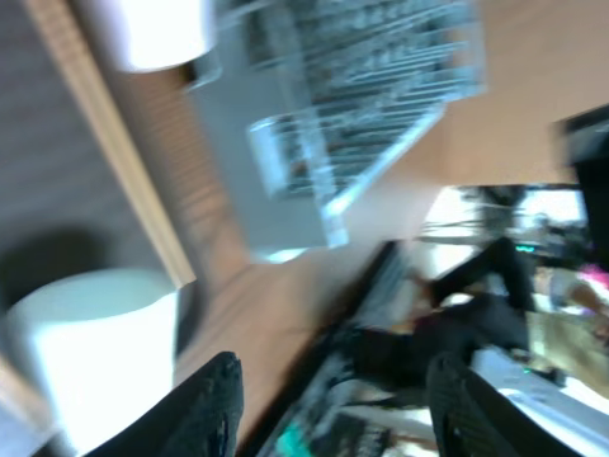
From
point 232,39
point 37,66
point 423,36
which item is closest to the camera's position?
point 37,66

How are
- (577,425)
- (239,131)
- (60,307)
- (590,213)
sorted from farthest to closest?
(577,425), (239,131), (60,307), (590,213)

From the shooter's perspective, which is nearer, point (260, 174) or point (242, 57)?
point (242, 57)

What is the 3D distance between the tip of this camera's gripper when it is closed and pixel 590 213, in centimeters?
14.0

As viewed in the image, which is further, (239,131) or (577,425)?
(577,425)

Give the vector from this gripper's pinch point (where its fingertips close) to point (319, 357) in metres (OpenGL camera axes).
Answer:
(0.011, -0.111, -0.369)

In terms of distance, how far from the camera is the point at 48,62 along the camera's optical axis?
0.818 feet

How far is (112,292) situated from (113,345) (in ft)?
0.092

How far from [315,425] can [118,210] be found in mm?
310

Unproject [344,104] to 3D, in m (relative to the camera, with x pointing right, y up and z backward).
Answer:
(0.047, 0.145, -0.480)

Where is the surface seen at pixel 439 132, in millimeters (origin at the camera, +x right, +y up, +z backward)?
(274, 194, -816)

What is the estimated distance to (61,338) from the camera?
0.207 meters

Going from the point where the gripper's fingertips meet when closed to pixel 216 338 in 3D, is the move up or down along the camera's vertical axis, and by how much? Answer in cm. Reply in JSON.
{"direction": "down", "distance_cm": 6.1}

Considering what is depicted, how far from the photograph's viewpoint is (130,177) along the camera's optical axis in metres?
0.291

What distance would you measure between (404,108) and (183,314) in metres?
0.421

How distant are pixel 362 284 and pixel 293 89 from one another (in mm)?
346

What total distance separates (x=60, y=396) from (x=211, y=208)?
0.566 feet

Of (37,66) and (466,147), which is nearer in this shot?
(37,66)

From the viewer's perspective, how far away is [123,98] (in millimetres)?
286

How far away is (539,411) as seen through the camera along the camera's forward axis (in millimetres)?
379

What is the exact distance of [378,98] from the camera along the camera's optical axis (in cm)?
54.0

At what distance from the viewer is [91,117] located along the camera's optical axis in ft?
0.884

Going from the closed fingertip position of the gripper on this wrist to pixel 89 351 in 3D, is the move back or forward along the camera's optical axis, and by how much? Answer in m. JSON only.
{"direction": "forward", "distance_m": 0.117}

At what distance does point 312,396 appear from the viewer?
0.441 meters

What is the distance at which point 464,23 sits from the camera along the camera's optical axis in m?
0.619

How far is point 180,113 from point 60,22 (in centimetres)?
9.3

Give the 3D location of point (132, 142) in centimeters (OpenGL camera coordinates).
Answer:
(-11.7, 5.9, -29.1)
